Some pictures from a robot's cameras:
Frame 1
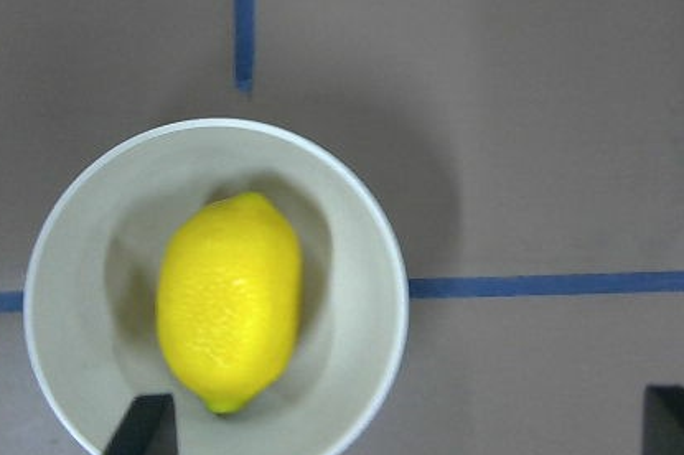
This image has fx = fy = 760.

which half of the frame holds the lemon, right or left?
Left

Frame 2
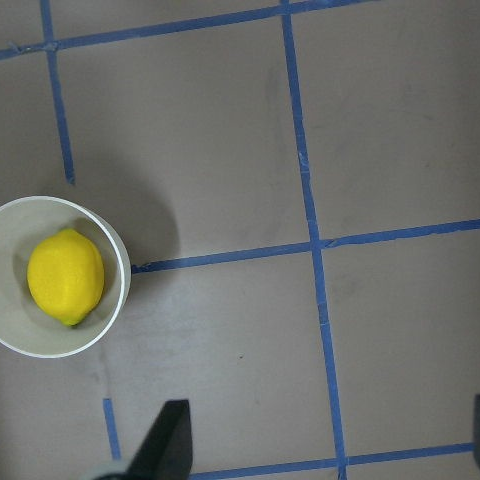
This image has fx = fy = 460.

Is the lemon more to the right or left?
Left

